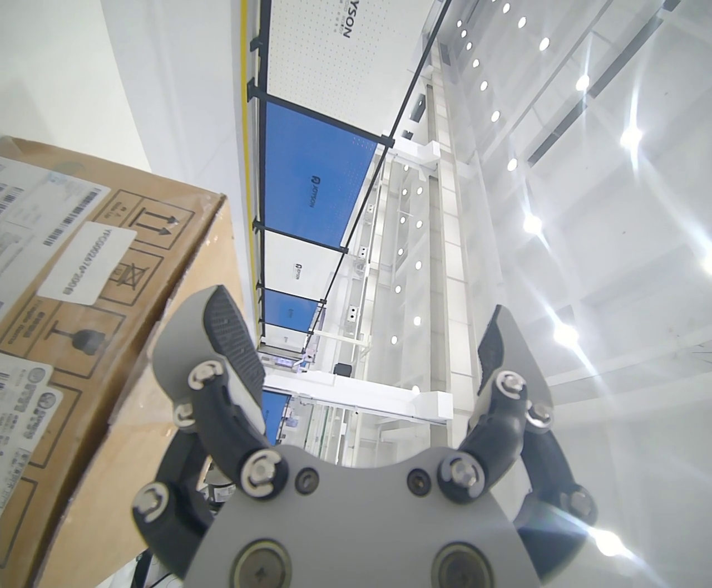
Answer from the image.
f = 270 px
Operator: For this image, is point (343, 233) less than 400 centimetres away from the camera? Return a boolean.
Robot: true
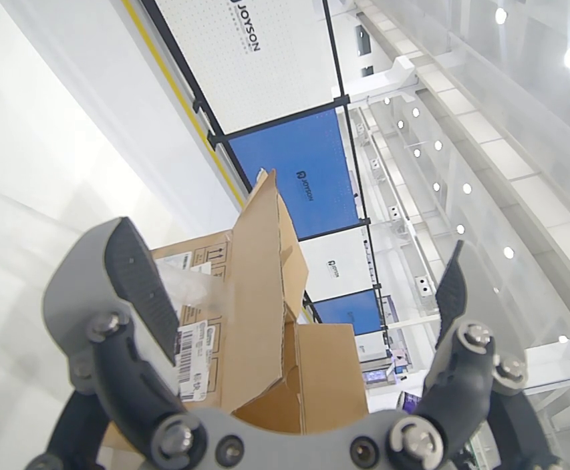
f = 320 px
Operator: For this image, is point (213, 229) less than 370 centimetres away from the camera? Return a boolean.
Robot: true
